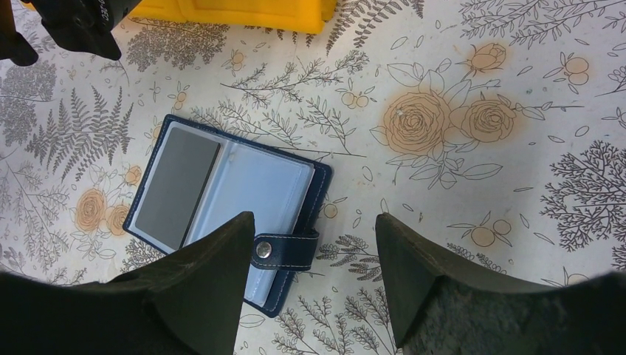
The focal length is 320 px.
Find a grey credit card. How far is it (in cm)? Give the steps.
Position in the image: (181, 171)
Edges: (154, 237), (196, 134)
Size in the image = sqrt((196 - 154)^2 + (237 - 134)^2) = 111 px
Actual size: about 8.6 cm
Distance from the camera = focal length * actual size / size in the image = 320 * 8.6 / 111 = 24.8 cm
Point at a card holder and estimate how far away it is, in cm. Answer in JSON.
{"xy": [238, 168], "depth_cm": 22.8}
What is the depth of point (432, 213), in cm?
18.6
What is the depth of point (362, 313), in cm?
18.9
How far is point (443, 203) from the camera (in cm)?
18.5
